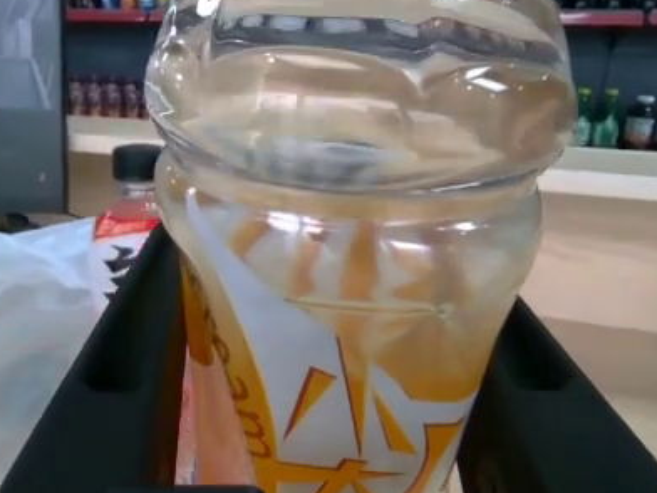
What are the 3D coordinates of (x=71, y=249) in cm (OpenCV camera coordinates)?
(-14.5, 0.1, 30.1)

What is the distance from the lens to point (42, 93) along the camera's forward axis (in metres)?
0.498

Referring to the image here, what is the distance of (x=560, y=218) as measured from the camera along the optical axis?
1.781ft

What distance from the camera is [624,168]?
46.8 cm

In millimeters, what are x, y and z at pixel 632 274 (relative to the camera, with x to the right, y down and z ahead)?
(282, 26, 549)

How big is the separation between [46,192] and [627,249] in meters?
0.546

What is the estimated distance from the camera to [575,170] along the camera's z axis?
0.458 m

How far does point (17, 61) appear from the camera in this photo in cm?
49.3

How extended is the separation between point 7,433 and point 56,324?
74 millimetres

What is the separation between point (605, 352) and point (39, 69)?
58.4 centimetres

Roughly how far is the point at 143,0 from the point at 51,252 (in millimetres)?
1557

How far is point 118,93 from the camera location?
5.853 feet

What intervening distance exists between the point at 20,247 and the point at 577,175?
40.5 centimetres

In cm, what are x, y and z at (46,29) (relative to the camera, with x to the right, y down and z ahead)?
(-26.2, -20.3, 49.3)

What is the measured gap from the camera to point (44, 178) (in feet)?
1.659

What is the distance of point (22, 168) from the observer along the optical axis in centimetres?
50.2

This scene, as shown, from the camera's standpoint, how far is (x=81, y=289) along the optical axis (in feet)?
0.998
